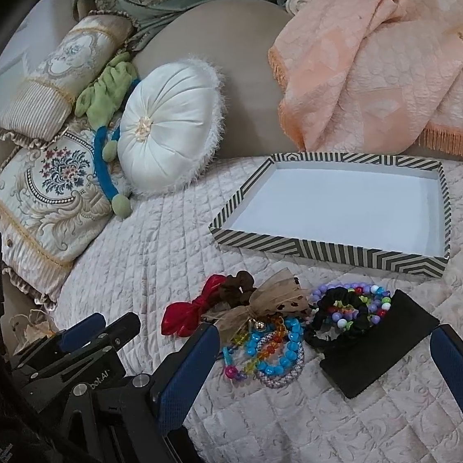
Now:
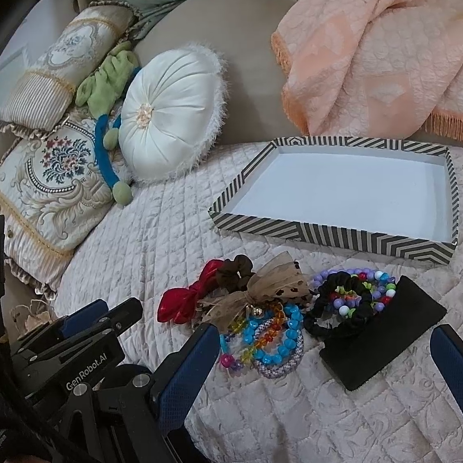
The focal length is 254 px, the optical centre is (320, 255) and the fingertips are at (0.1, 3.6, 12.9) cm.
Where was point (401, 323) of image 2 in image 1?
[397, 334]
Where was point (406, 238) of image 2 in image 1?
[400, 254]
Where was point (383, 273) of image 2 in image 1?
[379, 287]
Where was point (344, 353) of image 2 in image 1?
[343, 363]
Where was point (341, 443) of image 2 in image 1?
[341, 448]
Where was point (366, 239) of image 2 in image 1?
[362, 255]
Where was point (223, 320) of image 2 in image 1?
[227, 333]
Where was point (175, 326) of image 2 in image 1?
[179, 338]
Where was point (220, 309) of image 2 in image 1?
[223, 323]
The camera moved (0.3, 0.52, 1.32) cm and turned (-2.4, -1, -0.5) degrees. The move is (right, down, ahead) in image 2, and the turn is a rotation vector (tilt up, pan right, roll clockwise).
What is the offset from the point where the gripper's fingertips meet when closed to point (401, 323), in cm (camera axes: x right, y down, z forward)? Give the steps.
In image 1: (397, 334)
Lens distortion: small
Corrected for the turn = (397, 334) rotated by (2.4, 1, 0.5) degrees = (400, 324)
Shift in x = 400 - 401 = -1 px, too small to triangulate
Depth ≈ 19.8 cm
Right of the camera ≈ 6.8 cm
Down from the camera ≈ 5.7 cm
From the fingertips = (right, down, depth) - fingertips = (6.8, 5.7, 19.8) - (0.1, 3.6, 12.9) = (6.7, 2.1, 6.9) cm
Between the fingers? no
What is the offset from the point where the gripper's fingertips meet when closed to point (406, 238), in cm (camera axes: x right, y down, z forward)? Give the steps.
In image 1: (400, 254)
Lens distortion: small
Corrected for the turn = (400, 254) rotated by (2.4, 1, 0.5) degrees = (405, 244)
Shift in y = 244 - 238 = 6 px, too small to triangulate
Depth ≈ 25.0 cm
Right of the camera ≈ 8.8 cm
Down from the camera ≈ -1.7 cm
From the fingertips = (right, down, depth) - fingertips = (8.8, -1.7, 25.0) - (0.1, 3.6, 12.9) = (8.7, -5.3, 12.1) cm
Between the fingers? no
